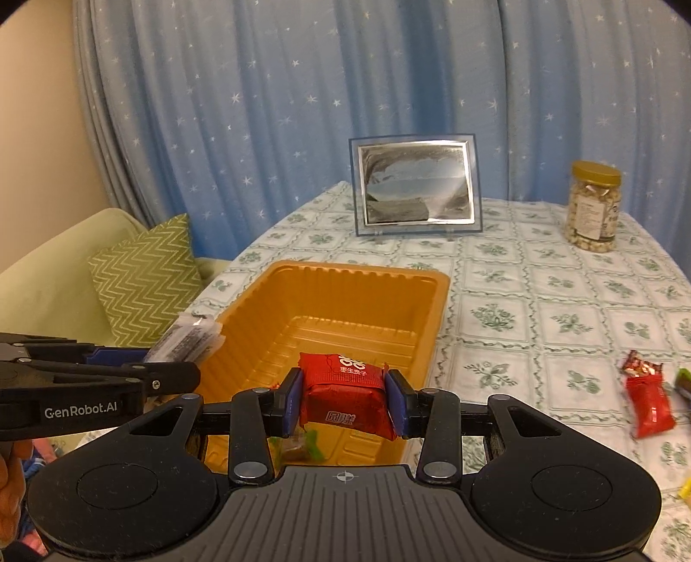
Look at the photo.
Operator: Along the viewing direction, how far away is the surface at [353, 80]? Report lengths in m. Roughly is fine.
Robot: About 0.66 metres
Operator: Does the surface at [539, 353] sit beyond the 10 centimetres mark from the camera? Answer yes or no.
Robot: Yes
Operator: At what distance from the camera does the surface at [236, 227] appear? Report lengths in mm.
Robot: About 1107 millimetres
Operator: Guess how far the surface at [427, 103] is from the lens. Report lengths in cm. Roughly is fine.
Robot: About 68 centimetres
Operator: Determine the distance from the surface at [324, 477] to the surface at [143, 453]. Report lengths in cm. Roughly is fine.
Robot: About 4 centimetres
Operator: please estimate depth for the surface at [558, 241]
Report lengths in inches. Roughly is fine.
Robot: About 18 inches
